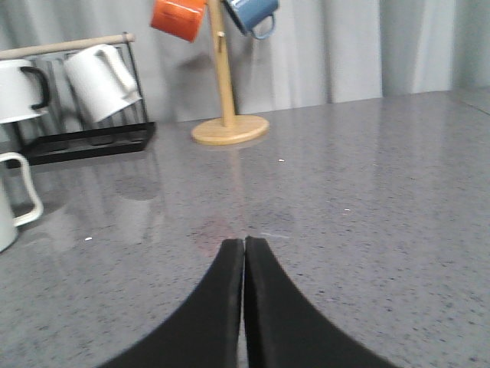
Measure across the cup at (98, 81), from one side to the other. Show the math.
Physical span: about 8.4 cm
Opposite edges: (76, 93), (126, 68)
Apparent span = sqrt((126 - 76)^2 + (93 - 68)^2) = 56 px
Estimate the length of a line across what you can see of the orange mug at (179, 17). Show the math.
Physical span: about 7.3 cm
Opposite edges: (153, 12), (201, 21)
Apparent span = sqrt((201 - 153)^2 + (21 - 12)^2) = 49 px
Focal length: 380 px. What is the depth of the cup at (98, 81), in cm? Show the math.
Depth = focal length * physical span / apparent span = 380 * 8.4 / 56 = 57.0 cm
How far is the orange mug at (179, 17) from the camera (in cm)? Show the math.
Depth = focal length * physical span / apparent span = 380 * 7.3 / 49 = 56.6 cm
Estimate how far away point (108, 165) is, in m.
0.571
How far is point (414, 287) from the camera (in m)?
0.265
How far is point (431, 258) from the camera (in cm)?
29.0
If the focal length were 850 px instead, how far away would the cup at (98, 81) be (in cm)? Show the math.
Depth = focal length * physical span / apparent span = 850 * 8.4 / 56 = 127.5 cm
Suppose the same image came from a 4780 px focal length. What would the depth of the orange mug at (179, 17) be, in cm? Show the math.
Depth = focal length * physical span / apparent span = 4780 * 7.3 / 49 = 712.1 cm
